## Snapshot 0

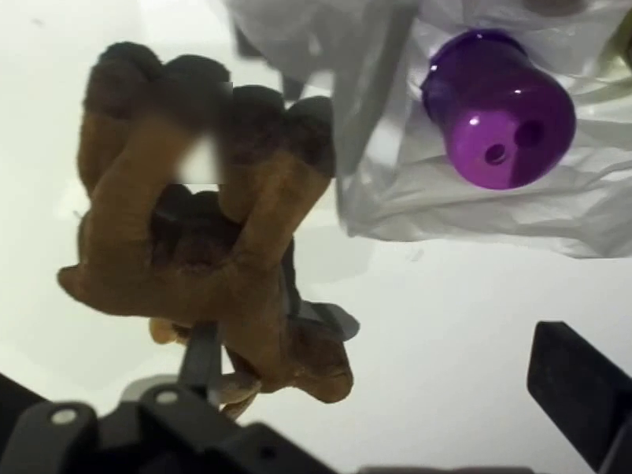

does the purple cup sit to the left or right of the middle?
right
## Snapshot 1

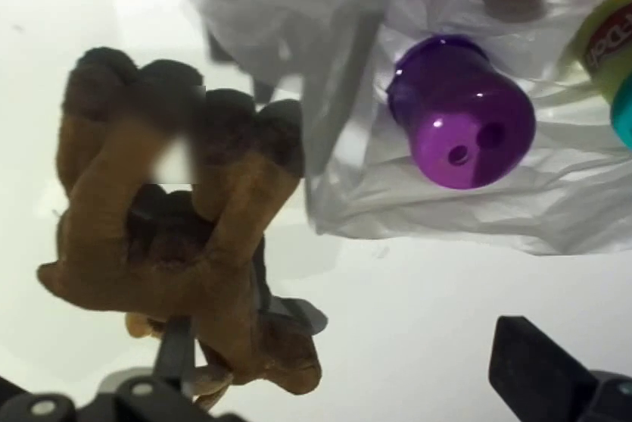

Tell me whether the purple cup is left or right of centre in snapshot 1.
right
